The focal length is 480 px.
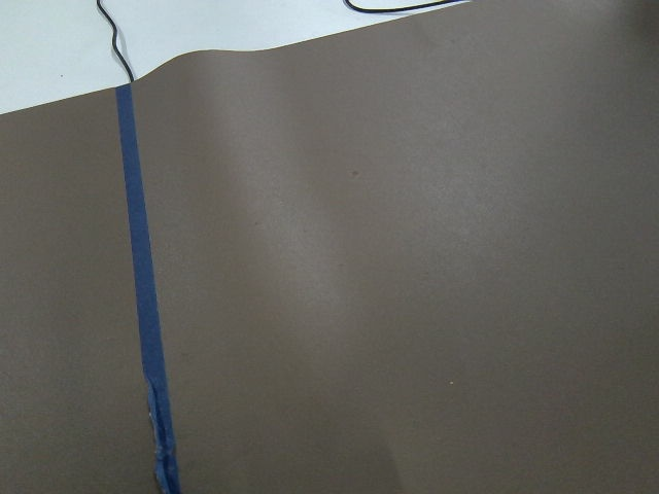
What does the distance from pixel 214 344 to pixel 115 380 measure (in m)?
0.047

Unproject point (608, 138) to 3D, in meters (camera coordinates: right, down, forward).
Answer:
(0.157, -0.063, 0.269)

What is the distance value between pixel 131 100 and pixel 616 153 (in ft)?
0.947

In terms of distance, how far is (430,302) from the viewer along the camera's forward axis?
0.228 m

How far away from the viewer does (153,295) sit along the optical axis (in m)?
0.237

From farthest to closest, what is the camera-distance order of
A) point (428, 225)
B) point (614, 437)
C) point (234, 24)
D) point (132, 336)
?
point (234, 24)
point (428, 225)
point (132, 336)
point (614, 437)

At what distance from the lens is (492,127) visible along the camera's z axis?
0.910ft

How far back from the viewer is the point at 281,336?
8.80 inches

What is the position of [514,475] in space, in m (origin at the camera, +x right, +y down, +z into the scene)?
(0.073, 0.090, 0.190)

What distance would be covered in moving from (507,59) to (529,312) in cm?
17.1

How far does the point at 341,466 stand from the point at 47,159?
0.788 ft

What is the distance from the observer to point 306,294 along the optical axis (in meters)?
0.233

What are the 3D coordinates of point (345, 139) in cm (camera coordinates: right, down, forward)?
(0.9, -6.4, 27.9)

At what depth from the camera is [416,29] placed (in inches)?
12.62

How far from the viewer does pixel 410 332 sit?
0.221 meters

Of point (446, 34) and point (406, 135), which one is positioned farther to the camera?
point (446, 34)

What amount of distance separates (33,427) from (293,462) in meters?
0.117

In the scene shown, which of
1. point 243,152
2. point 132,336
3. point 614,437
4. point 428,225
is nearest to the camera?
point 614,437

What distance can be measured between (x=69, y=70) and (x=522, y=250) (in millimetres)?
462

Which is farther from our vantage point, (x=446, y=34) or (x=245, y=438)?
(x=446, y=34)

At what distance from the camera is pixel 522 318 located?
0.726 ft

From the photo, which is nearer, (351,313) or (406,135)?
(351,313)

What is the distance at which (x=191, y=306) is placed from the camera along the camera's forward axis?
233 mm
